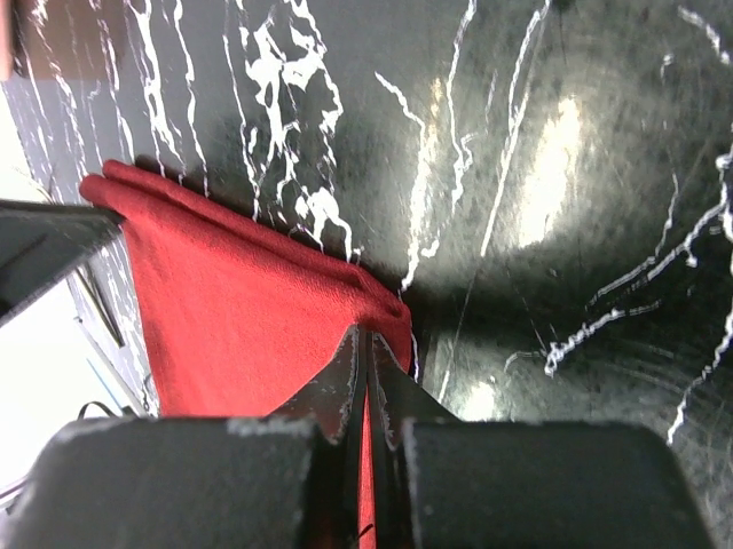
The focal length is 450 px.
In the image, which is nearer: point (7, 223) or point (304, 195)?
point (304, 195)

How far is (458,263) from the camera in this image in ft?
0.41

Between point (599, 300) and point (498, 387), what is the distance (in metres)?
0.04

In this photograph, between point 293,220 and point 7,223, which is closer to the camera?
point 293,220

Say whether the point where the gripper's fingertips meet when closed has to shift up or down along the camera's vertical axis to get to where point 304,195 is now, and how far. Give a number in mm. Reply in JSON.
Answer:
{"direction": "up", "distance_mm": 51}

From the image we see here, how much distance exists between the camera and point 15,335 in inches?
26.32

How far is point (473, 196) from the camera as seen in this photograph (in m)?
0.12

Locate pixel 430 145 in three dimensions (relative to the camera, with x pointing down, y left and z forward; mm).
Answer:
(-36, -16, 120)

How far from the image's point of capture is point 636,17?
7.9cm

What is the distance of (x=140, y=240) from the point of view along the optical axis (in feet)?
0.93

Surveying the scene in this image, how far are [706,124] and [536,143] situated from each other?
0.102 feet

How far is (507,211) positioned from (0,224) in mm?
258

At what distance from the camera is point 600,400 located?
110 millimetres

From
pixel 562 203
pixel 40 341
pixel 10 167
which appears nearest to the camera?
pixel 562 203

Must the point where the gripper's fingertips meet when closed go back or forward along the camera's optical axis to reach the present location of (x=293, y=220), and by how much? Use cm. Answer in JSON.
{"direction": "forward", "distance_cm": 2.7}

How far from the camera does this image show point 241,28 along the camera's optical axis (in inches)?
6.25

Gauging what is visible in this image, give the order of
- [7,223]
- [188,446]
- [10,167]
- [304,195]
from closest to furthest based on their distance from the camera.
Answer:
[188,446], [304,195], [7,223], [10,167]

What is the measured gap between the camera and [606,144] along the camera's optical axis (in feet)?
0.29

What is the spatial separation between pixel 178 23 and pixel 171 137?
0.06 m

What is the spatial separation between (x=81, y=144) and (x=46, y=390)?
0.58m

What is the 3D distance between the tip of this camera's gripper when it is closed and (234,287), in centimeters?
9.9

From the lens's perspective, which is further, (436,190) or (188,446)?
(436,190)

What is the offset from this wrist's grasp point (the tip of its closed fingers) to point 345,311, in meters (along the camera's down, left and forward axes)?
(-0.008, 0.007, 0.009)

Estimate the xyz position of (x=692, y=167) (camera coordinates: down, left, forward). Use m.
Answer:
(-0.020, -0.059, 0.081)

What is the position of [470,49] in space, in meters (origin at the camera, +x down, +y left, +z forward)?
(-0.053, -0.023, 0.103)

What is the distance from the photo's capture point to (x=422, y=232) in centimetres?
13.2

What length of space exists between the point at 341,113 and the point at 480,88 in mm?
49
